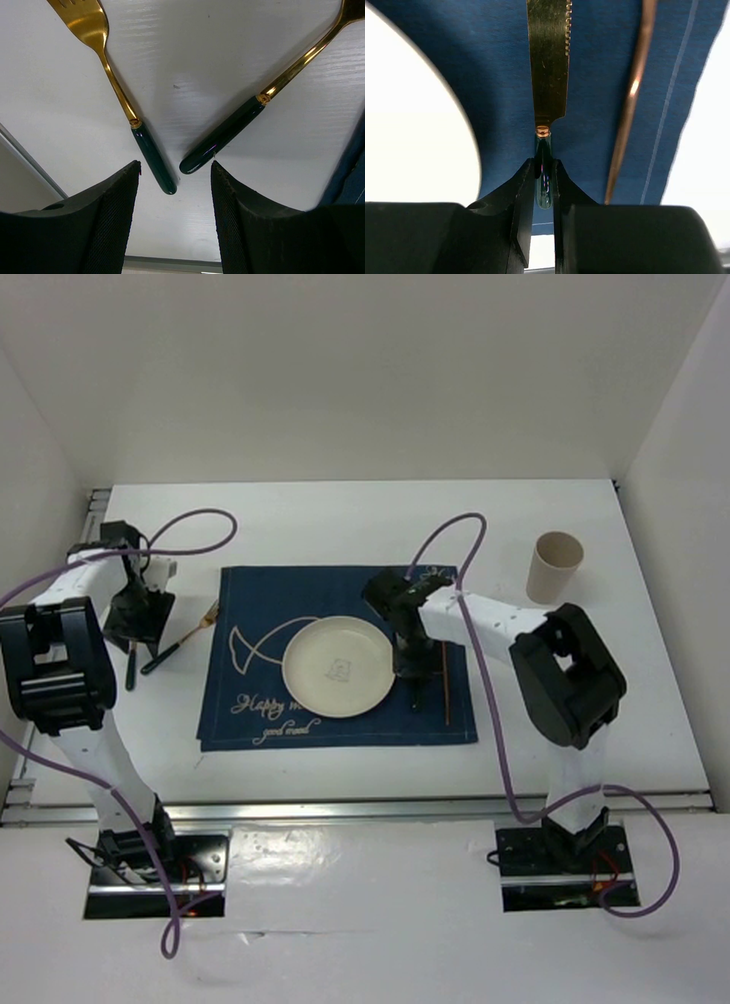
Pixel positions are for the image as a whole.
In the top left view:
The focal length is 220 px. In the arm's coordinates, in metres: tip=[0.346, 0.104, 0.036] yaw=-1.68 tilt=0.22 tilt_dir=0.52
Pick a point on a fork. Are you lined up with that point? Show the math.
Fork: pixel (113, 85)
Going straight down, the gripper lands at: (178, 140)
Offset right in the image ≈ -0.040 m
Offset up in the image ≈ 0.045 m
Image right, in the arm's axes = (cos(yaw), sin(yaw)) = (cos(-1.68), sin(-1.68)) = (-0.109, -0.994)
Image up, in the arm's axes = (-sin(yaw), cos(yaw)) = (0.994, -0.109)
Move = offset right × image right + offset up × image up = -0.040 × (-0.109, -0.994) + 0.045 × (0.994, -0.109) = (0.049, 0.035) m
Target = tip + move = (0.346, 0.104) + (0.049, 0.035) = (0.395, 0.139) m
Distance to move = √(0.049² + 0.035²) = 0.060 m
Lined up (within 0.02 m)? 0.060 ≥ 0.02, so no
